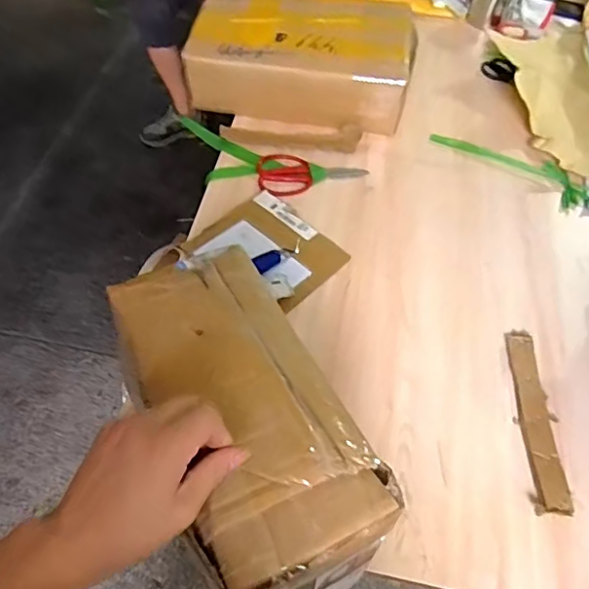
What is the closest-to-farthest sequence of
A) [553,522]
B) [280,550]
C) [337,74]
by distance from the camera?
[280,550], [553,522], [337,74]

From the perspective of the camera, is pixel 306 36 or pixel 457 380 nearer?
pixel 457 380

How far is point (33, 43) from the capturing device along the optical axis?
93.71 inches

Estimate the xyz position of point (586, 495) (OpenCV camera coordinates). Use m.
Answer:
(0.341, 0.239, 0.679)

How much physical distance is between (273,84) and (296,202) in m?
0.237

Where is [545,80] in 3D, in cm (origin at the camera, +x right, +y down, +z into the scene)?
(46.7, -39.8, 113.9)

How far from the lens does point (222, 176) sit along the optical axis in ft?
3.110

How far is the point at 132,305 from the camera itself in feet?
1.616

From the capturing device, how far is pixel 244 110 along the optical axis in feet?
3.429

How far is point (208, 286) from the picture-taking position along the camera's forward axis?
1.712 ft

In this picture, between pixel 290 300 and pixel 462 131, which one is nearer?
pixel 290 300

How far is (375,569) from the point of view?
601 mm

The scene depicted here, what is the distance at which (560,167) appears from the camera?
1.015 metres

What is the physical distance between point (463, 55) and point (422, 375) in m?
0.768

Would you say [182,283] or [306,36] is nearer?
[182,283]

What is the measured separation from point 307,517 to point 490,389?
423 mm

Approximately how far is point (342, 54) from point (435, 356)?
55.1 centimetres

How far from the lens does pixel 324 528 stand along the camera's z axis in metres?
0.404

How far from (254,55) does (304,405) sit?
73.2 centimetres

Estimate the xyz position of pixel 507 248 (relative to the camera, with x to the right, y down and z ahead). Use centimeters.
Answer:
(32.8, -6.7, 91.7)

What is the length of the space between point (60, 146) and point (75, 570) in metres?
2.078

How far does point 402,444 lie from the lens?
0.691 m

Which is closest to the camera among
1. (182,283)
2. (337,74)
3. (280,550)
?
(280,550)
